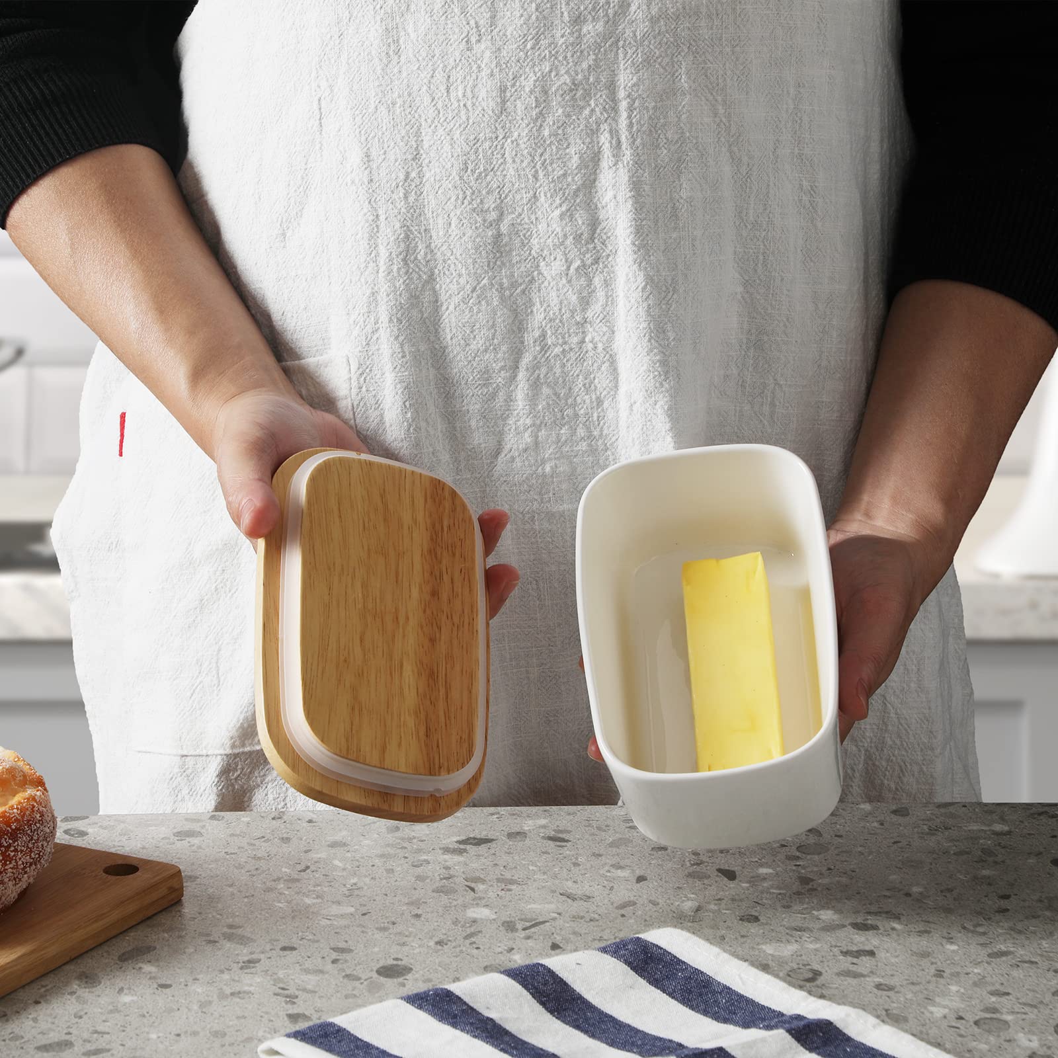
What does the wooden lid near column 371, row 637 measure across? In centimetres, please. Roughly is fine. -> 10
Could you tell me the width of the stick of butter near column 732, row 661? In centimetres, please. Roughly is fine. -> 4
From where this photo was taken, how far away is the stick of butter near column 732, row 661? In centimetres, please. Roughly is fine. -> 86
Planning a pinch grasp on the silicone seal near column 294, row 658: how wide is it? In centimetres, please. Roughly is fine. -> 9
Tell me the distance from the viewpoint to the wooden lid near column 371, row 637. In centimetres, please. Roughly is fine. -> 86
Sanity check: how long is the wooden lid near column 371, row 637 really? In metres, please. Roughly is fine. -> 0.16
